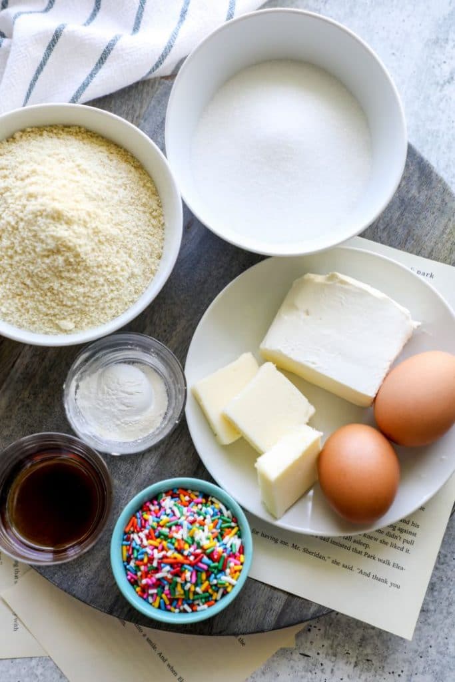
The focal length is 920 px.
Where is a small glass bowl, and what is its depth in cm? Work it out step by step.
Position in the image: (126, 354)
Edge pixels: (76, 432), (167, 347)
Span in the image = √((167 − 76)² + (432 − 347)²) = 125 px
True span ≈ 7.6 cm
Depth = focal length × true span ÷ span in the image = 920 × 7.6 ÷ 125 = 55.9 cm
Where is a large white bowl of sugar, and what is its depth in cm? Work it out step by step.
Position in the image: (284, 134)
Edge pixels: (231, 21), (340, 242)
Span in the image = √((340 − 231)² + (242 − 21)²) = 246 px
True span ≈ 14.5 cm
Depth = focal length × true span ÷ span in the image = 920 × 14.5 ÷ 246 = 54.2 cm
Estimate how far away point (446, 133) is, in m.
0.668
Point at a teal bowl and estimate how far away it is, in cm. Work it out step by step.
Position in the image: (120, 563)
Edge pixels: (154, 619), (200, 480)
Span in the image = √((200 − 154)² + (619 − 480)²) = 146 px
True span ≈ 8.4 cm
Depth = focal length × true span ÷ span in the image = 920 × 8.4 ÷ 146 = 52.9 cm
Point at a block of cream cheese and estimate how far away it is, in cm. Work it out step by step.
Position in the image: (338, 335)
Edge pixels: (273, 322), (401, 347)
Span in the image = √((401 − 273)² + (347 − 322)²) = 130 px
True span ≈ 7.8 cm
Depth = focal length × true span ÷ span in the image = 920 × 7.8 ÷ 130 = 55.2 cm
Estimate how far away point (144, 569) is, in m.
0.530
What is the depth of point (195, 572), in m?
0.529
